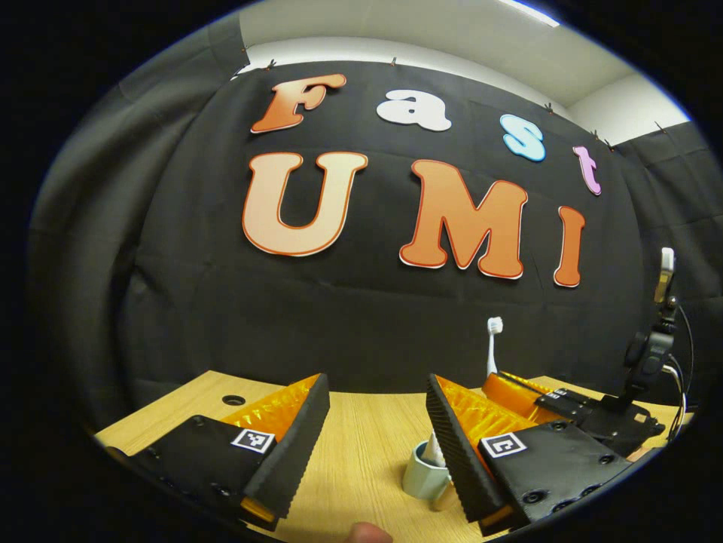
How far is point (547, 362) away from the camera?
2.063ft

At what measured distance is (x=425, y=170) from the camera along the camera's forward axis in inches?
24.40

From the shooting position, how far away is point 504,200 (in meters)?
0.633

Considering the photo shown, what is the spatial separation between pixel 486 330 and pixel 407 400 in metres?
0.322

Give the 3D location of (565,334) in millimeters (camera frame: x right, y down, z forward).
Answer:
(771, 271, 640)

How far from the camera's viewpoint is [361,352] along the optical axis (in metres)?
0.587

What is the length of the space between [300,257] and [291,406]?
513mm

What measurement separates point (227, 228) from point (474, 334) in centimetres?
76.2

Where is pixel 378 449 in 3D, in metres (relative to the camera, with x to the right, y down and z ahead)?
(0.022, 0.393, 0.349)

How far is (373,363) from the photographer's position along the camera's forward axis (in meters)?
0.589

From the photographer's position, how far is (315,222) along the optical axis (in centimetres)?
59.0

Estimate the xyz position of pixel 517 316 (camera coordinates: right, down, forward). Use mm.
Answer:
(480, 158, 623)

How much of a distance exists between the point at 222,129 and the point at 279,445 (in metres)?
0.927

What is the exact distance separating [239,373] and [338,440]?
1.185 ft

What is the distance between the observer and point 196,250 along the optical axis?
559 mm

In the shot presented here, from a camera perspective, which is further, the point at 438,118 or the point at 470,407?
the point at 438,118

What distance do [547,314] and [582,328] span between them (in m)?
0.287

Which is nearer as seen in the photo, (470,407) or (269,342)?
(470,407)

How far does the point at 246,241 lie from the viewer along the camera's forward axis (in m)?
0.576

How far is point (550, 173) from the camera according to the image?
0.682 m
